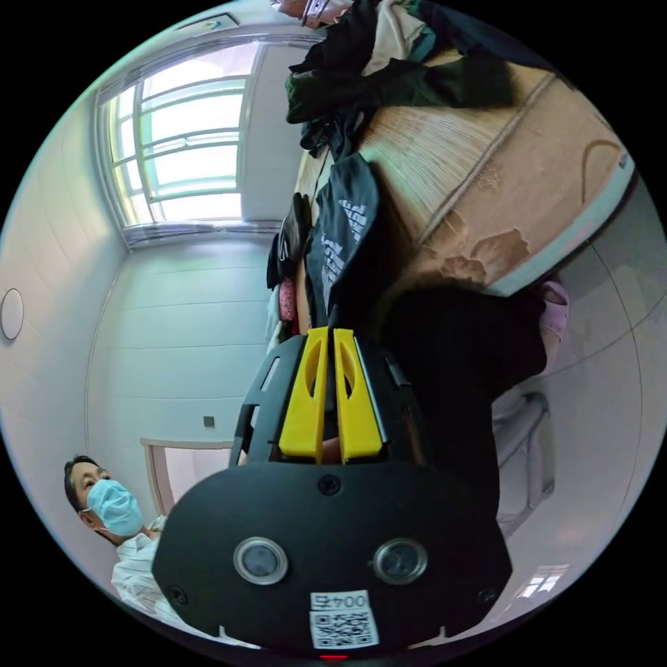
Q: As seen in the photo, which lies farther from the camera: the point at [473, 205] or the point at [410, 192]?
A: The point at [410, 192].
Q: Tell me if the point at [287, 242] is nearer to the camera than 20 inches.
A: No.
Q: Estimate depth: the point at [290, 256].
A: 46 inches.
Q: Estimate how far from the lens the point at [190, 307] is.
A: 83 inches.
